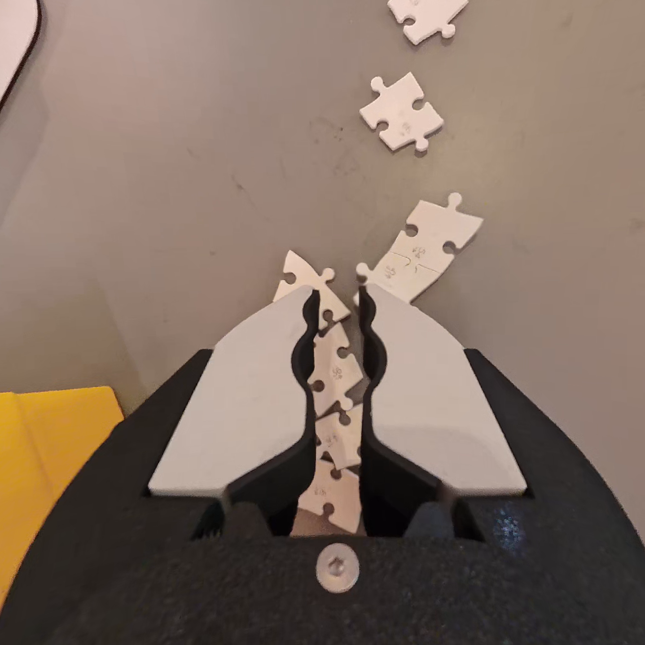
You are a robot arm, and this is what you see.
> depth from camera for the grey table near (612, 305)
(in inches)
5.5 inches
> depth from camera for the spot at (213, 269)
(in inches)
7.2 inches
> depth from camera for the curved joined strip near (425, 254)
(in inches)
6.1 inches
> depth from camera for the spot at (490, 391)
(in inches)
3.2 inches
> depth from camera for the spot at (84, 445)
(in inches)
6.4 inches
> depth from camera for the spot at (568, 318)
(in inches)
5.7 inches
